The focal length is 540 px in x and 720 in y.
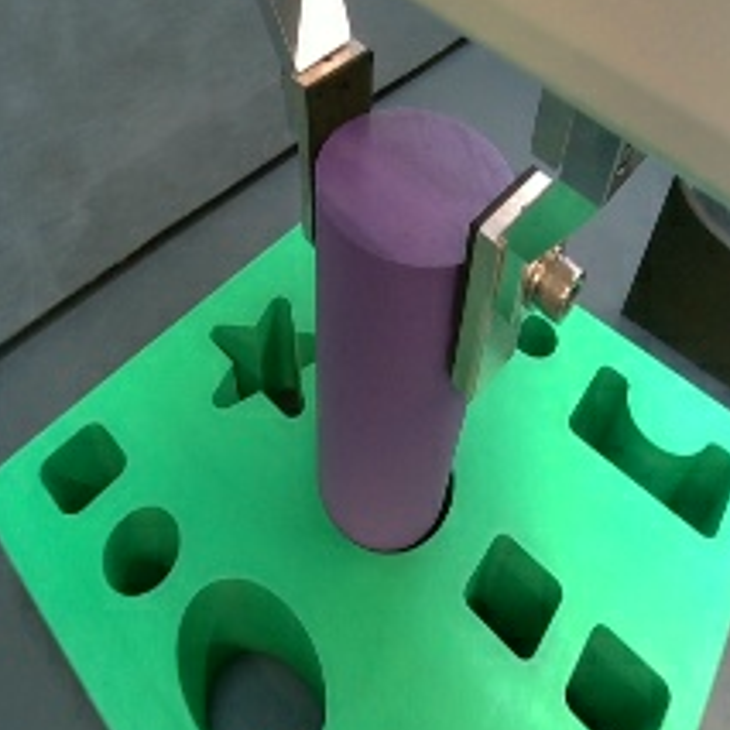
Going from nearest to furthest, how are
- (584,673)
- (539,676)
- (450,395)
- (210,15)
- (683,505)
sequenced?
(450,395)
(539,676)
(584,673)
(683,505)
(210,15)

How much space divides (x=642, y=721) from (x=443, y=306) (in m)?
0.144

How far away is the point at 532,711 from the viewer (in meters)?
0.164

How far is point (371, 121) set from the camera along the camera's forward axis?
0.139 meters

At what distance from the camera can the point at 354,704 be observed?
0.538 feet

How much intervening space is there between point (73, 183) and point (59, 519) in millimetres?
190

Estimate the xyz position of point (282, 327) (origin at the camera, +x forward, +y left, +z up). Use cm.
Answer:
(26.9, 4.1, 1.4)

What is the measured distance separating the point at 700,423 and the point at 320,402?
0.171m

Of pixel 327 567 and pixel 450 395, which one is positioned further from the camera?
pixel 327 567

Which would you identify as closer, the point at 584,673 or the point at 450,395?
the point at 450,395

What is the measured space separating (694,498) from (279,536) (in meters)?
0.185

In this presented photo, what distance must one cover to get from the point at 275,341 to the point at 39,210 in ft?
0.530

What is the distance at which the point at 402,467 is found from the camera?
0.511 ft

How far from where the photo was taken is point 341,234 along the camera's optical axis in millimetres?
120

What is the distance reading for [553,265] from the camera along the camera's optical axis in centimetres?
11.0

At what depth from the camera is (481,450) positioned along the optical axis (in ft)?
0.709

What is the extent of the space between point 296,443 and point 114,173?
0.692ft

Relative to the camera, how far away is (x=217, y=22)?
380mm

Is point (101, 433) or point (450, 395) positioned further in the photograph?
point (101, 433)

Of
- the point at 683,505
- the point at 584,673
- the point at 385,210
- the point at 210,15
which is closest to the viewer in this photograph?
the point at 385,210

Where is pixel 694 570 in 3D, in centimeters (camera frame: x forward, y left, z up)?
(19.1, -12.0, -5.6)

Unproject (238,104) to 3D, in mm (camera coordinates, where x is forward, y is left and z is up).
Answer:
(387, 90, 139)

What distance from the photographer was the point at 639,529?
19.9 centimetres
